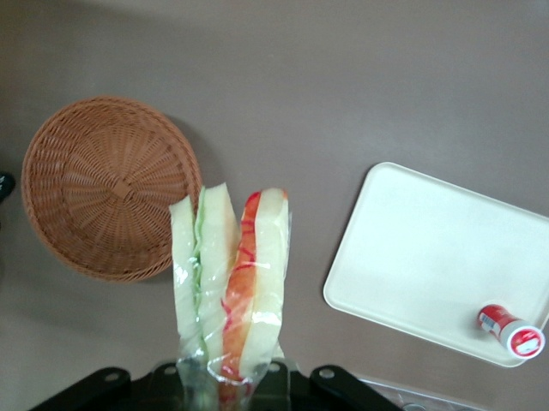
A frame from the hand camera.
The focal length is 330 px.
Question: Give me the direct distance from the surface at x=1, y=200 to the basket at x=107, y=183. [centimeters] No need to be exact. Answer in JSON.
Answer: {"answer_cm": 20}

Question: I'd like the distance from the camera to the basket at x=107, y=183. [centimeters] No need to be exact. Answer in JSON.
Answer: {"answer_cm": 56}

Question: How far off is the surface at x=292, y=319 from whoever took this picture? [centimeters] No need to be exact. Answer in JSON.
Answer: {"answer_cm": 59}

